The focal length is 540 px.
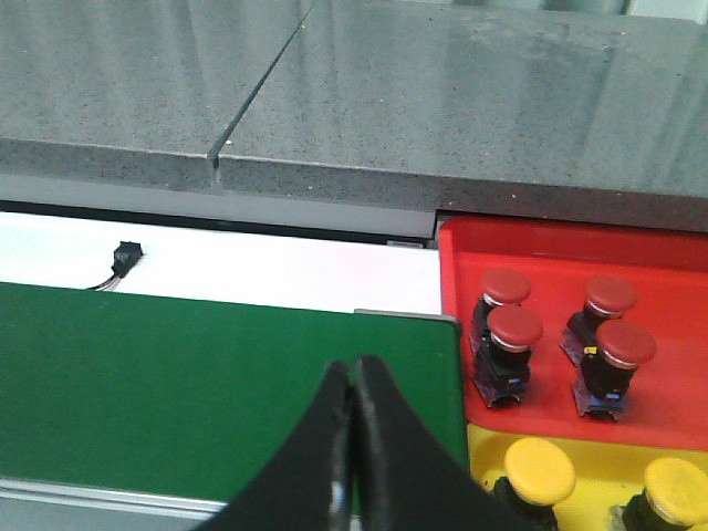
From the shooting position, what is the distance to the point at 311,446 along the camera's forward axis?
0.261ft

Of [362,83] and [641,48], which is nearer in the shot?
[362,83]

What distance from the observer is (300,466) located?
0.074 meters

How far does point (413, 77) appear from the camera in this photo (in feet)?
2.314

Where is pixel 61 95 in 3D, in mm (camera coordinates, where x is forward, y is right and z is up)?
(616, -324, 176)

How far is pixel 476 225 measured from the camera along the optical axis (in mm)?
552

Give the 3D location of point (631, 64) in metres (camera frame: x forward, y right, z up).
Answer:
(0.777, 0.397, 0.266)

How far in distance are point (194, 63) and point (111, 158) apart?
0.765 ft

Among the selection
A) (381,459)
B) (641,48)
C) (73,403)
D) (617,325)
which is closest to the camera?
(381,459)

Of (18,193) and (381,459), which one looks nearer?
(381,459)

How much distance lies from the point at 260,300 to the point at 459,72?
0.429m

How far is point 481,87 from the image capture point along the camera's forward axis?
687mm

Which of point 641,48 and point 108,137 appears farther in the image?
point 641,48

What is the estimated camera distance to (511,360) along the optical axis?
390mm

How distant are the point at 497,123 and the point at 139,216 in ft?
1.332

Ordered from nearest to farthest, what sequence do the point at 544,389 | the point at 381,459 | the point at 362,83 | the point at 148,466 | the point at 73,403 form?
the point at 381,459 < the point at 148,466 < the point at 73,403 < the point at 544,389 < the point at 362,83

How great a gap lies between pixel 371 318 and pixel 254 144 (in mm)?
241

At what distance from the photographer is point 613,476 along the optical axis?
373 millimetres

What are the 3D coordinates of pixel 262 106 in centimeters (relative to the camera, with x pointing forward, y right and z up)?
(61.5, -9.9, 16.5)

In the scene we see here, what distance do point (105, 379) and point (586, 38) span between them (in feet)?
2.801

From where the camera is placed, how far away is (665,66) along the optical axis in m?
0.775

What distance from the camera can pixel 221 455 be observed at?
0.310 meters

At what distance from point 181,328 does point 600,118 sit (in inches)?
20.18
